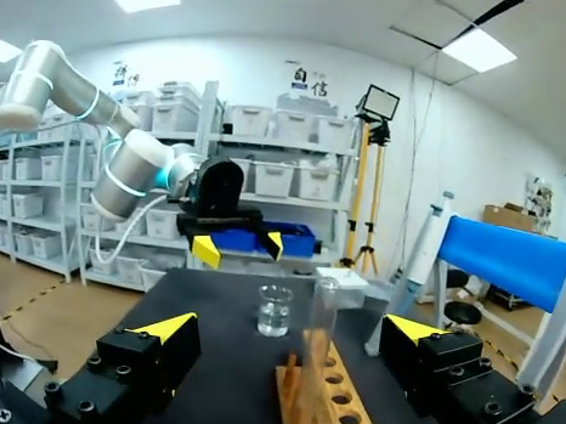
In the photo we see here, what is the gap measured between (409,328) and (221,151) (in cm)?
233.0

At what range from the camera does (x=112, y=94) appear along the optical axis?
216.3 centimetres

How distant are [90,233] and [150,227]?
641 millimetres

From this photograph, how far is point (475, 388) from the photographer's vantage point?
0.043 metres

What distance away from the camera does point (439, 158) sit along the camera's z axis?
2472 millimetres

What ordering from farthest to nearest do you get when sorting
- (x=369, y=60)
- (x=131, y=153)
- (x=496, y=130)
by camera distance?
(x=496, y=130), (x=369, y=60), (x=131, y=153)

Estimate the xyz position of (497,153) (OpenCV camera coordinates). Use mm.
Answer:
(2915, -862, 2533)

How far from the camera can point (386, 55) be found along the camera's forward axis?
7.319ft

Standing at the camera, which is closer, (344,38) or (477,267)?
(477,267)

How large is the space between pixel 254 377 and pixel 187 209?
0.277 m

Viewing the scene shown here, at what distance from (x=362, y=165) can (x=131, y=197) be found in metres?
1.614

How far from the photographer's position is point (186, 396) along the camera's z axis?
256 mm

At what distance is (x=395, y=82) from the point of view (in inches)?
93.04

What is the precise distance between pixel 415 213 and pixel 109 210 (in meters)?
2.730

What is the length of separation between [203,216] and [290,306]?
0.335 meters

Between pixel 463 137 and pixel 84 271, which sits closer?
pixel 84 271

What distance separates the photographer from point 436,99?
2413 mm

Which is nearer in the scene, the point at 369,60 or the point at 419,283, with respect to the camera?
the point at 419,283

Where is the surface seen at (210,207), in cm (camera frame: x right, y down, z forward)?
(-10.8, -0.8, 37.3)

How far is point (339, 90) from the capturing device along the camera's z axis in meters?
2.339

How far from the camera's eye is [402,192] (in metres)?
2.468

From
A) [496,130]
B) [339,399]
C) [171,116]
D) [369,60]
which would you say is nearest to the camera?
[339,399]

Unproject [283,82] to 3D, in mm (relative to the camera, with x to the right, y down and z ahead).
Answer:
(-3, -1280, 2296)
